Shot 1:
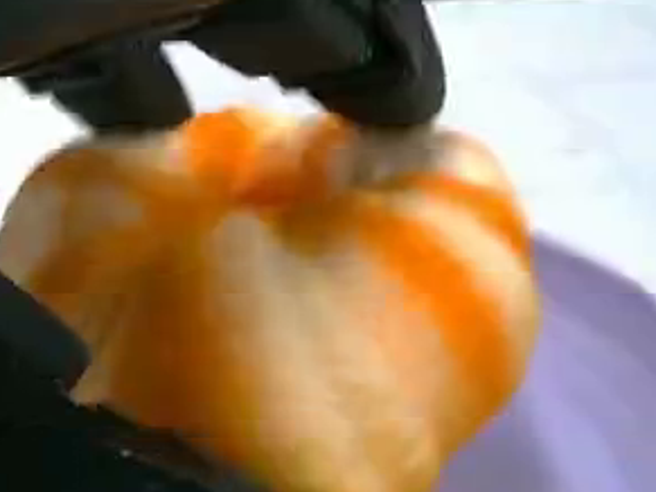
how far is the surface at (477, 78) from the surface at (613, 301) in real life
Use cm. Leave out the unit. 20.8
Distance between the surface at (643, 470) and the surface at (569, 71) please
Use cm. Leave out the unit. 26.1
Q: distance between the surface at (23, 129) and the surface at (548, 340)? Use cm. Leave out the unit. 25.0
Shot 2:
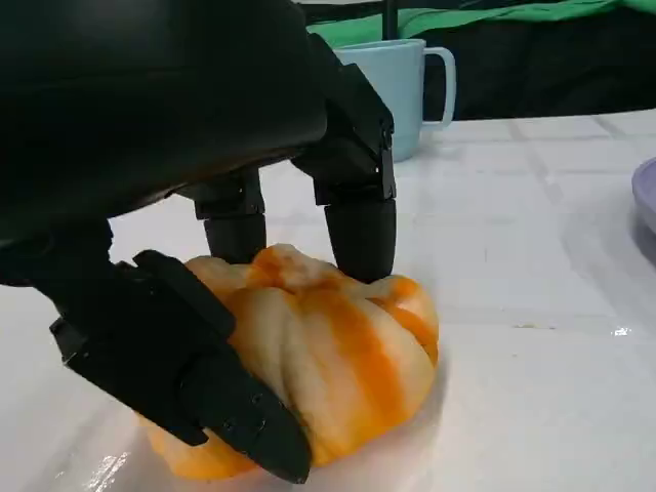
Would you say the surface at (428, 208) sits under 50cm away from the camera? yes
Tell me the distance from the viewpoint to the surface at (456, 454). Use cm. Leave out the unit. 12.4
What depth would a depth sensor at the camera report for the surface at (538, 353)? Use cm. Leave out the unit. 15.4
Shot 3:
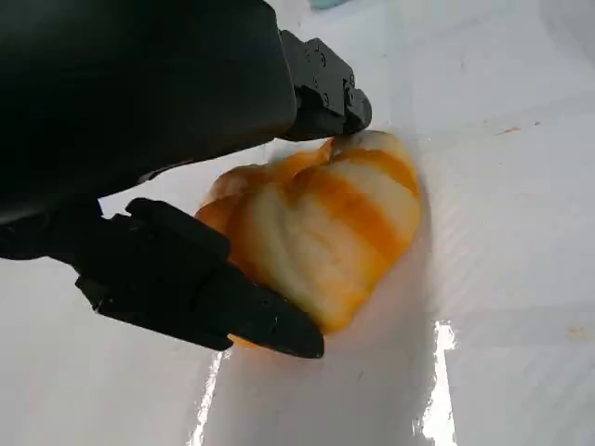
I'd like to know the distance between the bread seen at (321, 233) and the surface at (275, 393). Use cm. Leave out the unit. 6.6
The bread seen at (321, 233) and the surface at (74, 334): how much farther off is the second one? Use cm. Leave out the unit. 10.0
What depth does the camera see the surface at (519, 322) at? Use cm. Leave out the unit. 11.5
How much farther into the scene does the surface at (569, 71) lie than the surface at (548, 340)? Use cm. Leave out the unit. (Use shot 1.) 18.5
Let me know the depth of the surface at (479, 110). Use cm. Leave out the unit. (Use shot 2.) 69.0
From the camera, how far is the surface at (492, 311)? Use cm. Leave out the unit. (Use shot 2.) 17.7
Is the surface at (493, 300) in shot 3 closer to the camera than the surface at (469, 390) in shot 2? yes
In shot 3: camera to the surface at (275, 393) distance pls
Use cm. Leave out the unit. 14.1
